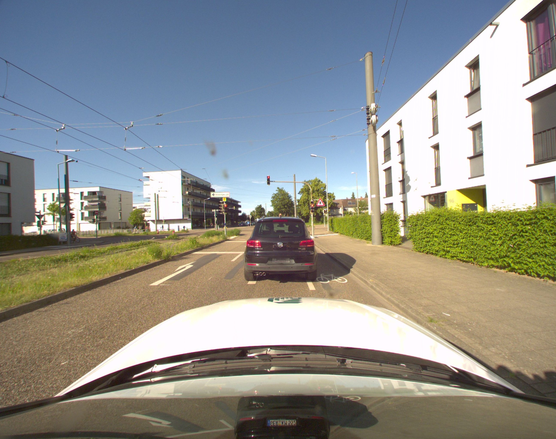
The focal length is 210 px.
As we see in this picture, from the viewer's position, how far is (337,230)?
19981mm

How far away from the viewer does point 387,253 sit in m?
8.03

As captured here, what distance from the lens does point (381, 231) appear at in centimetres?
1074

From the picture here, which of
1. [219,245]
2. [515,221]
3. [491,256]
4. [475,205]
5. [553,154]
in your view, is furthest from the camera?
[219,245]

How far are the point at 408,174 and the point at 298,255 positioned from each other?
13.1m

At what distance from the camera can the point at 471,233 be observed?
18.9 feet

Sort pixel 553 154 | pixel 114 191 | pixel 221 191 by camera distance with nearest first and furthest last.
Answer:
pixel 553 154, pixel 221 191, pixel 114 191

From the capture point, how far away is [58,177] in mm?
21684

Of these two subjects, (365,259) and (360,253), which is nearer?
(365,259)

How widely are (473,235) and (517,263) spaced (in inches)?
45.0

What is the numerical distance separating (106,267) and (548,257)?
11272mm

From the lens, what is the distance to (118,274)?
573 cm

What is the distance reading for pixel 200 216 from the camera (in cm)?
6401

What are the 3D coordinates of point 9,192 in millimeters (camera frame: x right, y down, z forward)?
(-26226, -2438, 20014)

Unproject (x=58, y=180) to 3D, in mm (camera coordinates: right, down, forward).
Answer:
(-23198, -3880, 21610)

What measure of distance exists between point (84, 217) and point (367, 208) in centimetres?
8061

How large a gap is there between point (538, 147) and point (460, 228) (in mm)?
4660

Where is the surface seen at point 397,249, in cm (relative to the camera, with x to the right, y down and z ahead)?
(486, 131, 874)

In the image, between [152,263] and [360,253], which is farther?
[360,253]

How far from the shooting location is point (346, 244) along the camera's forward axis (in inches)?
457

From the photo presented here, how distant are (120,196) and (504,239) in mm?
84120

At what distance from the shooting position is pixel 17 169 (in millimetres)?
20687

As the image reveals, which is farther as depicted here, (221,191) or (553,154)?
(221,191)
